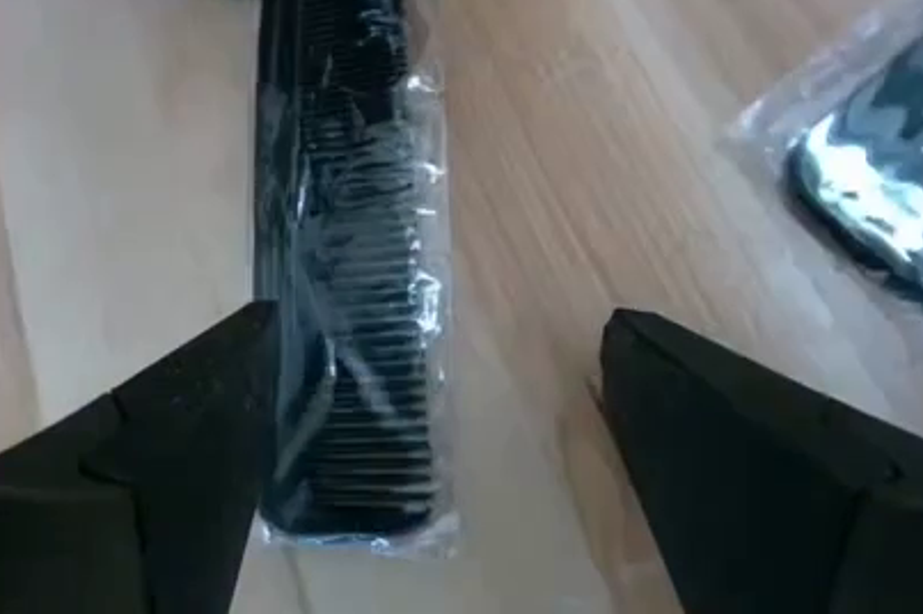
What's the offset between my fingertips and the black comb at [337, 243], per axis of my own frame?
left: 0.6 inches, up: 0.2 inches, forward: 0.9 inches

